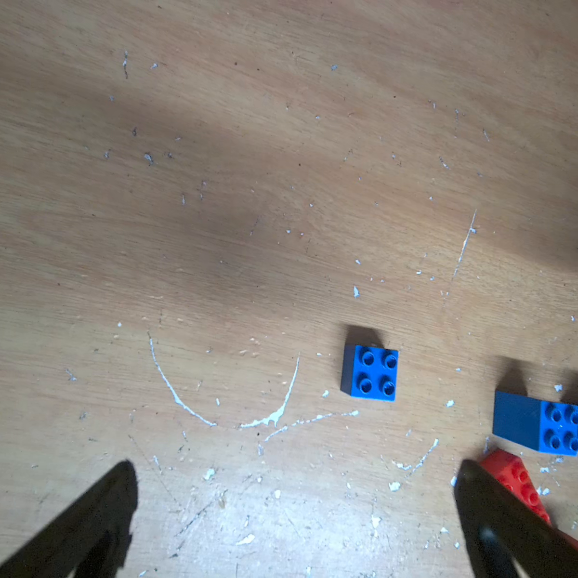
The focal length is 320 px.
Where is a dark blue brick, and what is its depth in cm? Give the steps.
Pixel: (369, 364)
Opposite edges: (343, 370), (396, 375)
Apparent span = sqrt((396 - 343)**2 + (375 - 370)**2) = 53 px
Physical span ~ 3.6 cm
Depth = focal length * physical span / apparent span = 320 * 3.6 / 53 = 21.7 cm
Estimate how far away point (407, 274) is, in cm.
25.2
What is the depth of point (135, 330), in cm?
20.6
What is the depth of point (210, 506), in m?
0.208
